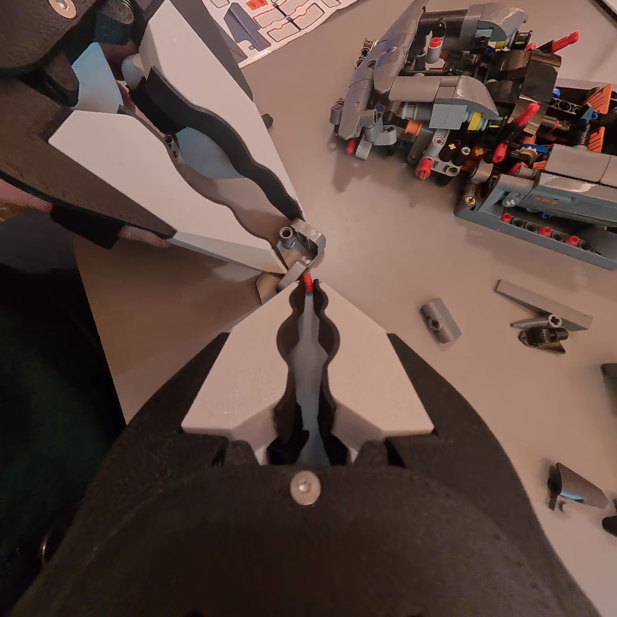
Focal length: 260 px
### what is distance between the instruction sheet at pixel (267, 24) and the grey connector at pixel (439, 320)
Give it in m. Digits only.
0.261

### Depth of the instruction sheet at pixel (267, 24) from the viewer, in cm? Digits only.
20.5

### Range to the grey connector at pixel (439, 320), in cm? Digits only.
14.3

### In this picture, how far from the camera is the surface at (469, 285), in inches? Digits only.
6.2

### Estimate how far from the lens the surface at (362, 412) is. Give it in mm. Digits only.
68

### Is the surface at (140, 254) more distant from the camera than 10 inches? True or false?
False.

